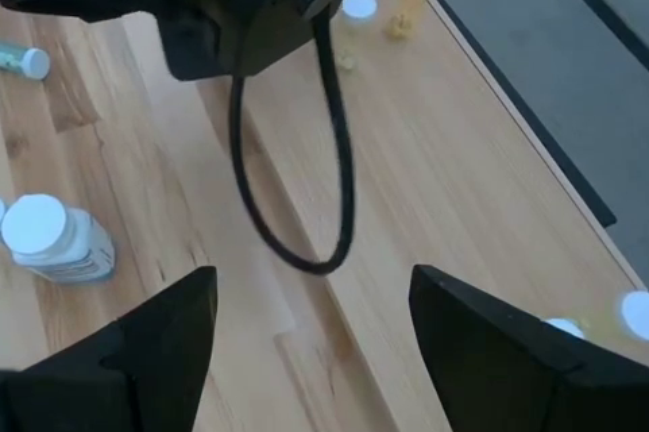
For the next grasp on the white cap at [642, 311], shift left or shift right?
Right.

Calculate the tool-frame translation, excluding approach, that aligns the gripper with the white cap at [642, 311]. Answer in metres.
Right by 0.189 m, down by 0.079 m.

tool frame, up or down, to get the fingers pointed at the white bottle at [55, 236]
Down.

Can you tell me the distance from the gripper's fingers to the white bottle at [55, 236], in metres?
0.212 m.

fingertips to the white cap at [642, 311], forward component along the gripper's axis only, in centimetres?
10.8 cm.

